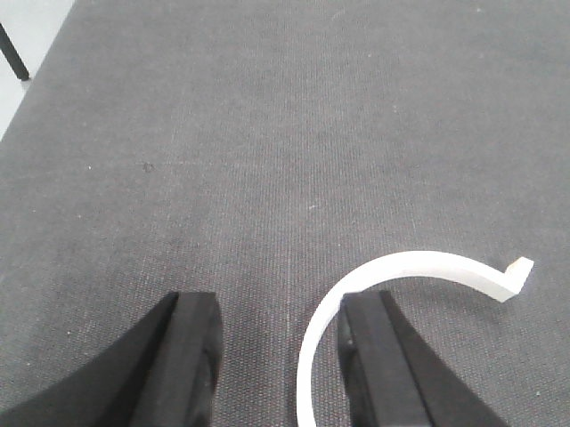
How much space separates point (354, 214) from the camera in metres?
0.323

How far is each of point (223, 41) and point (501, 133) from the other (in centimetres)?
27.4

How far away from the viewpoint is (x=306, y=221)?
32.0 centimetres

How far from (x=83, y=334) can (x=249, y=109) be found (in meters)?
0.220

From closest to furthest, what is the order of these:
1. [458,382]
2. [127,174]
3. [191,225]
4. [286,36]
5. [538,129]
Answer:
[458,382] → [191,225] → [127,174] → [538,129] → [286,36]

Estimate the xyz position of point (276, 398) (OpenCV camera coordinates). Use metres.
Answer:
(0.001, 0.118, 0.253)

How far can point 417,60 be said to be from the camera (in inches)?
16.72

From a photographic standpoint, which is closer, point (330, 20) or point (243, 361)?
point (243, 361)

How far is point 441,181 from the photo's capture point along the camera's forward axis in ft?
1.118

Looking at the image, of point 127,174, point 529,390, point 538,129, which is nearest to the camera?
point 529,390

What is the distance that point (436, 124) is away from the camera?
1.231ft

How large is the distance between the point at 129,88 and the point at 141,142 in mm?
70

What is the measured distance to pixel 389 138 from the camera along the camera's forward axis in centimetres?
36.7

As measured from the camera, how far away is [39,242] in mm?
311

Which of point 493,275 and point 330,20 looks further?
point 330,20

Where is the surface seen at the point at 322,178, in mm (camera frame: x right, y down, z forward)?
(38, -11, 343)

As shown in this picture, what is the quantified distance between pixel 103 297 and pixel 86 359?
3.9 centimetres

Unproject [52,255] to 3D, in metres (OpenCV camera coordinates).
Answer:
(-0.153, 0.044, 0.305)

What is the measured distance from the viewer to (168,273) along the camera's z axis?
0.296 m

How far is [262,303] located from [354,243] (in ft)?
0.256

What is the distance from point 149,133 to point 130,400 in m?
0.323

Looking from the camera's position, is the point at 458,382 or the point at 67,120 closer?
the point at 458,382

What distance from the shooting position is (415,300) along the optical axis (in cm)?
28.6
